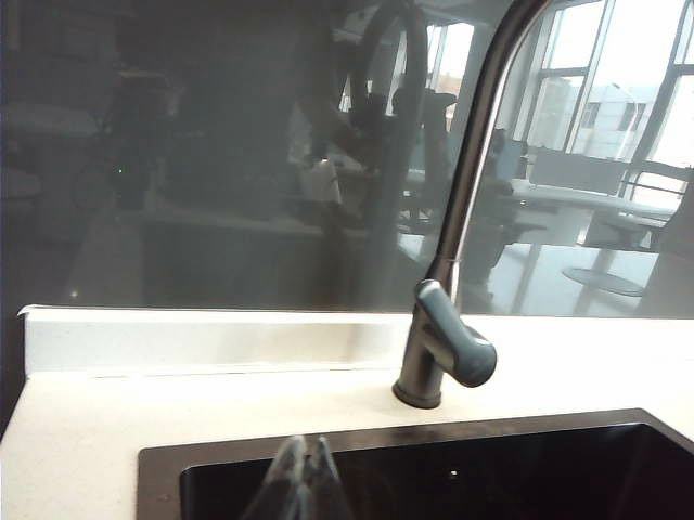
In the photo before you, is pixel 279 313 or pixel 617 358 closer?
pixel 279 313

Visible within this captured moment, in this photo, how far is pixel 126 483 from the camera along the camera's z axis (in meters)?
0.312

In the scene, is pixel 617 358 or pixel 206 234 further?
pixel 617 358

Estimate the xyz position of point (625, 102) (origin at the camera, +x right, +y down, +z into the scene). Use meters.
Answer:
(0.306, -0.181, 0.563)

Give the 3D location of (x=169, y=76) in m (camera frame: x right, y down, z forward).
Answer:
(-0.144, -0.143, 0.383)

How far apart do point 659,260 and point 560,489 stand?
14.46 inches

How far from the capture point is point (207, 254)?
17.15 inches

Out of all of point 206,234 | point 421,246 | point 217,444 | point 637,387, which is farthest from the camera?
point 637,387

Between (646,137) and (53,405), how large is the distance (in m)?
0.668

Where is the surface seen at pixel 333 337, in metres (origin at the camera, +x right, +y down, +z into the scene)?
(-0.023, 0.076, 0.488)

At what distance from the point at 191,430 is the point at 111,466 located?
0.205 ft

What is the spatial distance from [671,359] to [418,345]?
48.0 centimetres

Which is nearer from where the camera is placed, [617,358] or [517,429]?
[517,429]

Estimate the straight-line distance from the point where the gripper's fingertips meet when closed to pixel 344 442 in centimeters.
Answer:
30.4

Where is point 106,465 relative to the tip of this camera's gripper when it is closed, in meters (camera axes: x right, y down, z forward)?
(-0.154, 0.096, 0.229)

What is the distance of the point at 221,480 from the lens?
0.334 metres

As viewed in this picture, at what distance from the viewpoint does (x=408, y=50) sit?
0.446 meters

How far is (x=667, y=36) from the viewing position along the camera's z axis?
55.6 centimetres

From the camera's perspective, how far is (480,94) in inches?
15.92

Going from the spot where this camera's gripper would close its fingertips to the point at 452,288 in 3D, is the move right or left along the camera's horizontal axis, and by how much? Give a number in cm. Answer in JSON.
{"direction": "right", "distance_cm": 9.6}

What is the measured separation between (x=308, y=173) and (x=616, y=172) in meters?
0.384

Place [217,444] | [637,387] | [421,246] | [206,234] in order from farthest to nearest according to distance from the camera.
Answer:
[637,387] → [421,246] → [206,234] → [217,444]

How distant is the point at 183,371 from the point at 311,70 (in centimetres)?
28.7

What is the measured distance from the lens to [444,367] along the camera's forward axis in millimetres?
415

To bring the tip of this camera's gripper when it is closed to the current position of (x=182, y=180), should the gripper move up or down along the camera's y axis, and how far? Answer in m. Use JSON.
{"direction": "up", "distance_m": 0.105}

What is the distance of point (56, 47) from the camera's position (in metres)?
0.350

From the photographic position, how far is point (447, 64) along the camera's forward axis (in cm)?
46.4
